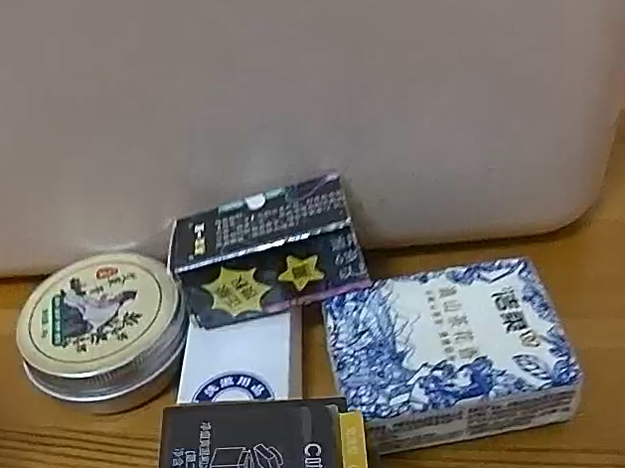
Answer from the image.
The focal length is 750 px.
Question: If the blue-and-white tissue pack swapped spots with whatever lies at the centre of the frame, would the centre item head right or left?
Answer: right

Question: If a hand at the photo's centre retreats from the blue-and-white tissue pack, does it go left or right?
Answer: left

